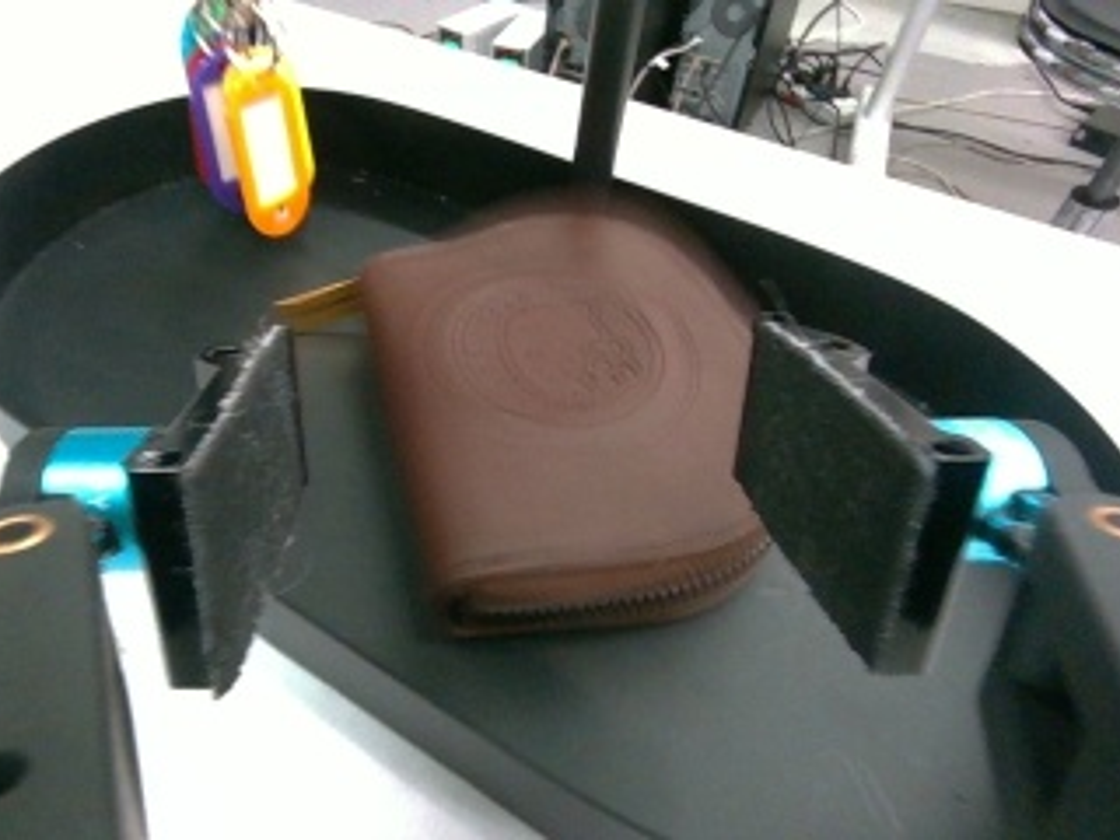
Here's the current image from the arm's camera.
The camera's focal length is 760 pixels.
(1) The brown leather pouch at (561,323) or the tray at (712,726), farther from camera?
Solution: I think the brown leather pouch.
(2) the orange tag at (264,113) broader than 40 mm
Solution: no
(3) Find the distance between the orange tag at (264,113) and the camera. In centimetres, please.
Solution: Approximately 20 cm.
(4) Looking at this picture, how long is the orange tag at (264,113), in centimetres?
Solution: Estimated 5 cm.
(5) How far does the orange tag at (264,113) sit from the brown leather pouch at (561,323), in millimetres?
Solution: I'd say 100 mm.
